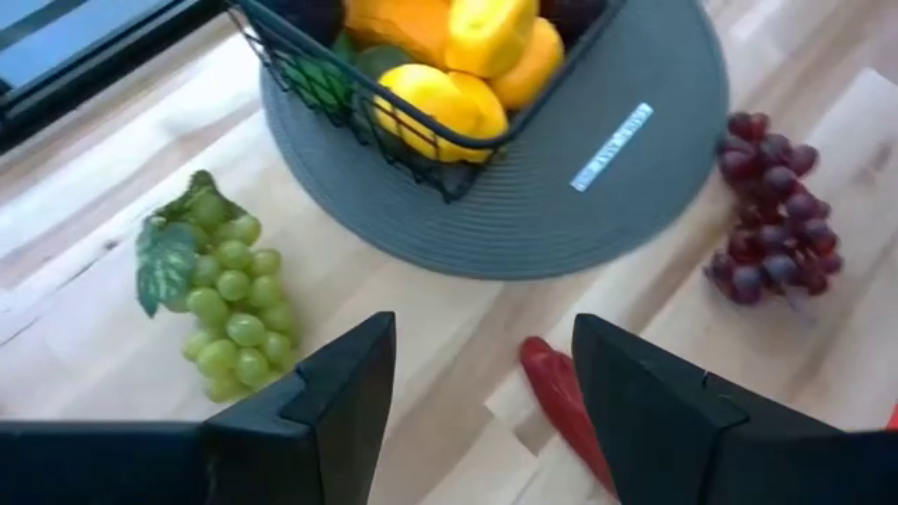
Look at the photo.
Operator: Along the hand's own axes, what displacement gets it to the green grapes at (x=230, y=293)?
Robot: Left 13.2 cm, down 4.9 cm, forward 13.0 cm
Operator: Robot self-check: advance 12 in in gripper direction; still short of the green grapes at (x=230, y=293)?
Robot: No
